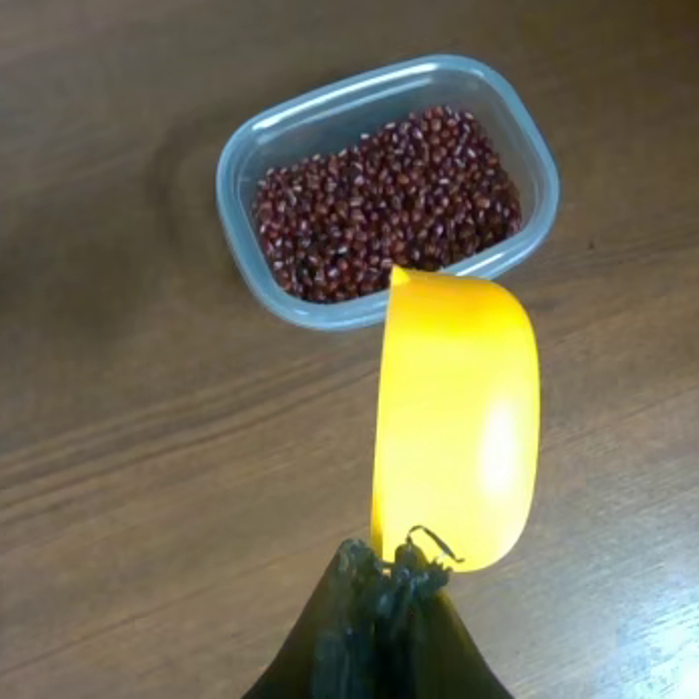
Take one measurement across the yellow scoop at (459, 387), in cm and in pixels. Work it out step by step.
Physical size ≈ 4.3 cm
Edges: (451, 546), (466, 278)
Apparent size = √((466 − 451)² + (546 − 278)²) = 268 px
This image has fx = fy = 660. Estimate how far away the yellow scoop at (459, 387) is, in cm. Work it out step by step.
Depth = focal length × physical size ÷ apparent size = 660 × 4.3 ÷ 268 = 10.6 cm
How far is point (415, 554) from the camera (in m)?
0.087
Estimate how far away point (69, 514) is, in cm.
33.9
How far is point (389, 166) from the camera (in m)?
0.355
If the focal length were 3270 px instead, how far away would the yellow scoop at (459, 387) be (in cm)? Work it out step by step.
Depth = focal length × physical size ÷ apparent size = 3270 × 4.3 ÷ 268 = 52.5 cm
